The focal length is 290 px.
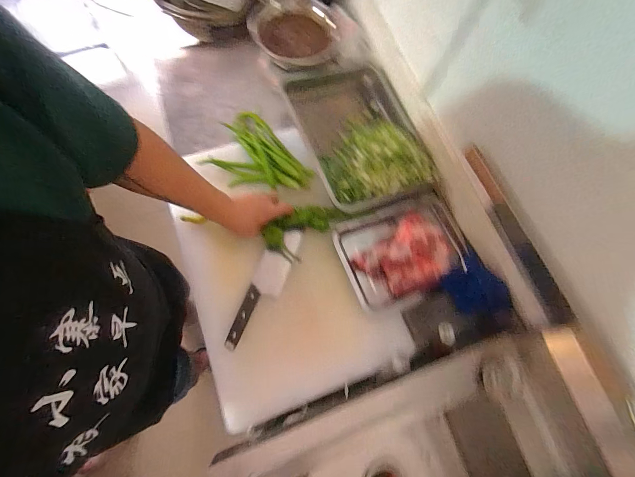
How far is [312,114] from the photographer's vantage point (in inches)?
30.88

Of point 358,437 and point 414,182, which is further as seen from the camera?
point 414,182

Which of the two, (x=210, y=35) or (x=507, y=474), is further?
(x=210, y=35)

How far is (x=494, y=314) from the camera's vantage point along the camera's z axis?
60.2 cm

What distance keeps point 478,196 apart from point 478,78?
232mm

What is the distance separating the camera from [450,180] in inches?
26.75

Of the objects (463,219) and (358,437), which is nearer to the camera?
(358,437)

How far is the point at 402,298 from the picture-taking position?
63.1cm

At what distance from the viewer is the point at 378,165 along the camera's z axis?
69.9 centimetres

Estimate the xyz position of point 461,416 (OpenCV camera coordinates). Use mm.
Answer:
(395, 487, 803)

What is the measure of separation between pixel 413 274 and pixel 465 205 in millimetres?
216

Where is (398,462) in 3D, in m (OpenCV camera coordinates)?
(0.209, 0.580, 0.763)

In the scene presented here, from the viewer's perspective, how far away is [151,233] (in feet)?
3.032

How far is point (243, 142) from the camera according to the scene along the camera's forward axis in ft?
2.350

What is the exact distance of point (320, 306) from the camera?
639 millimetres

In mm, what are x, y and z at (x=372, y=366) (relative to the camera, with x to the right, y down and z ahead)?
(107, 249, 572)

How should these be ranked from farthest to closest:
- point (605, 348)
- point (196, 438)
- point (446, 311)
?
1. point (196, 438)
2. point (446, 311)
3. point (605, 348)

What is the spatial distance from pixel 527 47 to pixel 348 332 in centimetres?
57.8

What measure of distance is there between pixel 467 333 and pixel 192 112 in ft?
2.744

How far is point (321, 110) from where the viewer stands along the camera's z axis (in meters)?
0.786

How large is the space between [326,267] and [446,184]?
343 mm

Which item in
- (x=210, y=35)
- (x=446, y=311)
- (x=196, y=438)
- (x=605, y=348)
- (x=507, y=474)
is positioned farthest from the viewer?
(x=196, y=438)

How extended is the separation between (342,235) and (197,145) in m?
0.424
